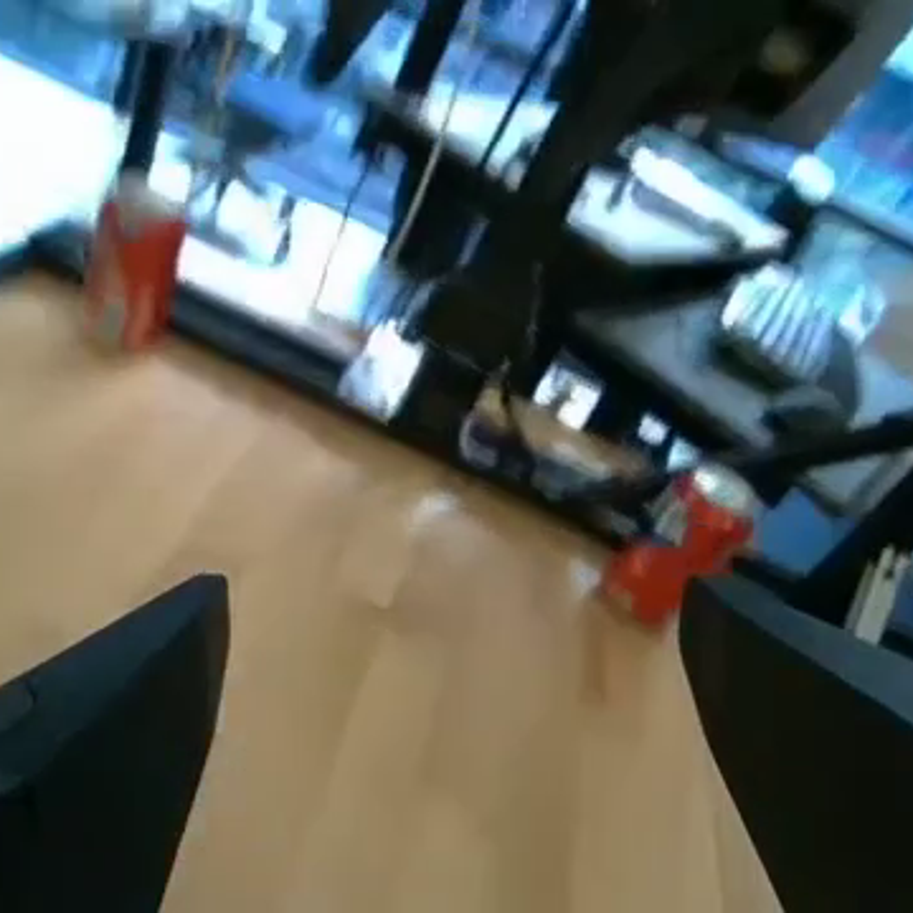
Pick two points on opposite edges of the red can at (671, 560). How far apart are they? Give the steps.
Physical size ≈ 12.7 cm
Opposite edges: (631, 612), (739, 477)
Size in pixels = √((739 - 631)² + (612 - 477)²) = 173 px
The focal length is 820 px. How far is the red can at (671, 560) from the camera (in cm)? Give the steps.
Depth = focal length · physical size / size in pixels = 820 · 12.7 / 173 = 60.2 cm
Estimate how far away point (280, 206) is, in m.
3.210
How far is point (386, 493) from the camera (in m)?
0.640
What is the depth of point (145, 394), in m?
0.624
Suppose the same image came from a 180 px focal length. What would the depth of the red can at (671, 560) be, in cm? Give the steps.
Depth = focal length · physical size / size in pixels = 180 · 12.7 / 173 = 13.2 cm
